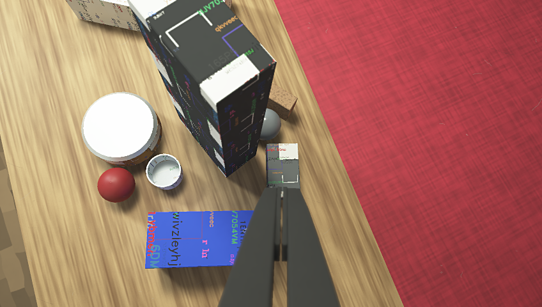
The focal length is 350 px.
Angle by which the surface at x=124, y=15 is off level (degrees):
90°
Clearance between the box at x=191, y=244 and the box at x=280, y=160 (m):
0.017 m
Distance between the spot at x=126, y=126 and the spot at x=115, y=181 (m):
0.065 m
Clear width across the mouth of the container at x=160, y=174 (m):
0.036 m
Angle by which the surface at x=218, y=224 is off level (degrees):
0°
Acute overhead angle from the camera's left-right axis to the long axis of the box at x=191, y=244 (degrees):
2°
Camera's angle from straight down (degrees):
15°
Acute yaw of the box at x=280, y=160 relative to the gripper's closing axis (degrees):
86°
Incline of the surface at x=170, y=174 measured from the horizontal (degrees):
0°
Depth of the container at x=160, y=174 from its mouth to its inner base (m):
0.022 m
